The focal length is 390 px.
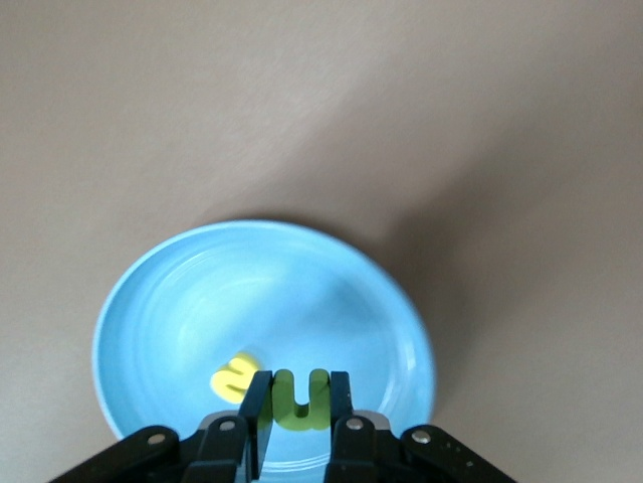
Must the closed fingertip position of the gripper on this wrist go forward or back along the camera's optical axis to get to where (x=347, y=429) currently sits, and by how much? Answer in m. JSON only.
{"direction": "back", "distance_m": 0.050}

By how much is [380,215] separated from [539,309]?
0.11 m

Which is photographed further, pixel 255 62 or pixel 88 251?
pixel 88 251

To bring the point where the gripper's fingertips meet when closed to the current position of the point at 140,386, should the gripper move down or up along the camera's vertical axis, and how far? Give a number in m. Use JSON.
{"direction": "down", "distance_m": 0.026}

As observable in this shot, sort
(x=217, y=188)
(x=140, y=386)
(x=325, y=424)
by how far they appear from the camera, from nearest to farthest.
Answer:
(x=325, y=424)
(x=217, y=188)
(x=140, y=386)

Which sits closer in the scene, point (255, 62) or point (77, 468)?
point (77, 468)

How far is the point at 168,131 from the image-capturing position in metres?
0.21

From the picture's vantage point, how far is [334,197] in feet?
0.71

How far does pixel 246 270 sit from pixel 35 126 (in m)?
0.14

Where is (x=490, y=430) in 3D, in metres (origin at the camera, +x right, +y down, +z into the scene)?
(0.109, 0.121, 0.253)

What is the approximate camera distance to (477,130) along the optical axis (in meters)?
0.20

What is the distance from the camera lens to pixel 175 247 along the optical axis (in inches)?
8.15

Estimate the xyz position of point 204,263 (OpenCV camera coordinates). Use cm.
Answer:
(-6.8, 1.0, 22.1)

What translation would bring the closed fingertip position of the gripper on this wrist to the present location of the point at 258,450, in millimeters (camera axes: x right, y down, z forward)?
(-12, 7, -33)

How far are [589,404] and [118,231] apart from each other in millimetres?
310

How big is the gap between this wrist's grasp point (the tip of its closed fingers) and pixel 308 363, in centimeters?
7.5

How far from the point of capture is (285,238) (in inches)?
8.17

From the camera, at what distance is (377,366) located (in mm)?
234

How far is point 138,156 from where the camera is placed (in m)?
0.22

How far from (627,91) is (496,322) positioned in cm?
13.9

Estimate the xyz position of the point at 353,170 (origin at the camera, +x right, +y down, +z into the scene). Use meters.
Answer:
(0.016, -0.041, 0.213)

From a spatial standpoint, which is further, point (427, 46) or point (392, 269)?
point (392, 269)

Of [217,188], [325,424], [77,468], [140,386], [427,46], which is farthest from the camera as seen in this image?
[140,386]

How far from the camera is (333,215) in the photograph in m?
0.22

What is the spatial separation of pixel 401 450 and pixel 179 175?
180 mm

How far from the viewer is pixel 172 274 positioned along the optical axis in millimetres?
222

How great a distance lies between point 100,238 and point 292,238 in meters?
0.12
